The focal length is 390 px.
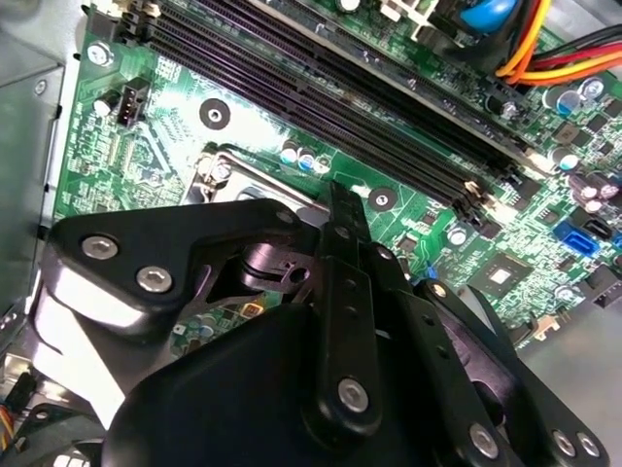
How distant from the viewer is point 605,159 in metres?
0.148

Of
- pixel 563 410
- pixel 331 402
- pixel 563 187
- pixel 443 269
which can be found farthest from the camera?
pixel 443 269

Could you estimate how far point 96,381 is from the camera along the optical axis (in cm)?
6.6

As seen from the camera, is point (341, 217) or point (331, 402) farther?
point (341, 217)

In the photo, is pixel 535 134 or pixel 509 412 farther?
pixel 535 134

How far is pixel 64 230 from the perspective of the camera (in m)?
0.070

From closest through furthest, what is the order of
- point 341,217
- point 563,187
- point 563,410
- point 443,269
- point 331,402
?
1. point 331,402
2. point 563,410
3. point 341,217
4. point 563,187
5. point 443,269

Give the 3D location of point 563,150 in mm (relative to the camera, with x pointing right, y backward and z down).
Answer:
(95, -143, -30)

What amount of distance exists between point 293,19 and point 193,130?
0.064 m

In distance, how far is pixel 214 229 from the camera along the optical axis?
0.092 meters

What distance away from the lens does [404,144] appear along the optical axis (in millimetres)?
143

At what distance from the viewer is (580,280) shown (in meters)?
0.181

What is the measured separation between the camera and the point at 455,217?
0.544 ft

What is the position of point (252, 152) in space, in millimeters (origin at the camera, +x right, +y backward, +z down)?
(-23, -153, -31)

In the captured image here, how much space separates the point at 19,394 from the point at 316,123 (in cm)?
18.8

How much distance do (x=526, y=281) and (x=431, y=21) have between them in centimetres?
12.9

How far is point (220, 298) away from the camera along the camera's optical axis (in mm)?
104

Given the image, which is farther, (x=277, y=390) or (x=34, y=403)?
(x=34, y=403)

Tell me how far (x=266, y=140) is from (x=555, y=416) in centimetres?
12.4

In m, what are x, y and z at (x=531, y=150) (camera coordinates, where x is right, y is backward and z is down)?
(0.075, -0.130, -0.028)

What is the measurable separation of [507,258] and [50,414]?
212mm

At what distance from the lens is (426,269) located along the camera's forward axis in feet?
0.572

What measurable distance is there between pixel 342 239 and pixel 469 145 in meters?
0.067
